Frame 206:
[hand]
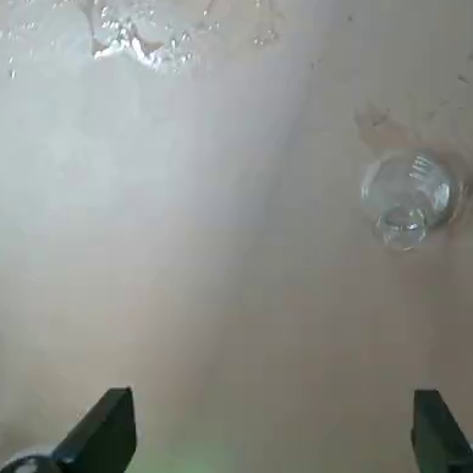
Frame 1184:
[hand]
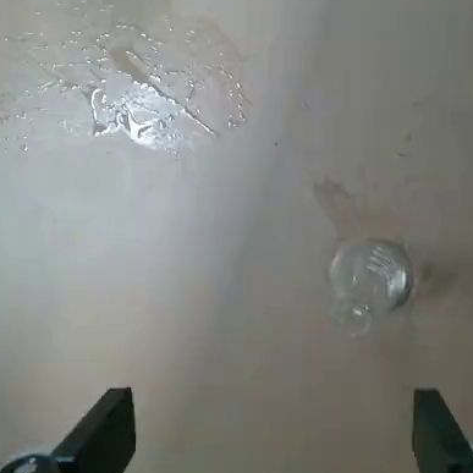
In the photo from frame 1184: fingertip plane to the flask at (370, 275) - 39 cm
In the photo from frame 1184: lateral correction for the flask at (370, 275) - right 8 cm
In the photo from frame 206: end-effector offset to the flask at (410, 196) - right 12 cm, up 5 cm and forward 33 cm
